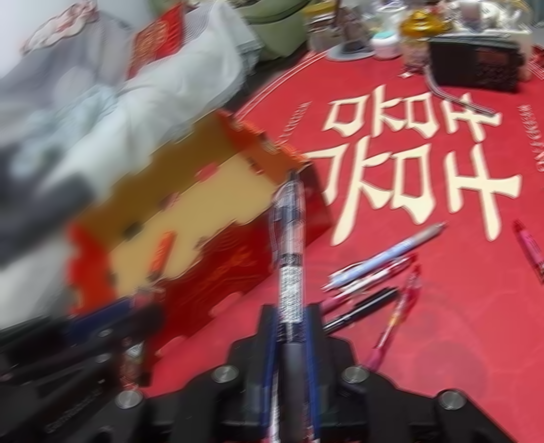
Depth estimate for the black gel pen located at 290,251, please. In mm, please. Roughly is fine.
roughly 135mm
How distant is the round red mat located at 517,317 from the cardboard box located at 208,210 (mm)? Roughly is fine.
roughly 398mm
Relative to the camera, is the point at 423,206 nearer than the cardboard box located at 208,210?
yes
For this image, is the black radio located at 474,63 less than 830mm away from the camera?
yes
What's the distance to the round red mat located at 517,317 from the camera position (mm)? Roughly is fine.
roughly 197mm
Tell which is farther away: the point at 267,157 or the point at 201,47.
the point at 201,47
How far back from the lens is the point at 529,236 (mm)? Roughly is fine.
roughly 226mm
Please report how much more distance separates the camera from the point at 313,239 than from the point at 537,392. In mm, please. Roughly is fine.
roughly 185mm
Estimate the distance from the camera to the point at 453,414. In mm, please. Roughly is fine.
roughly 56mm
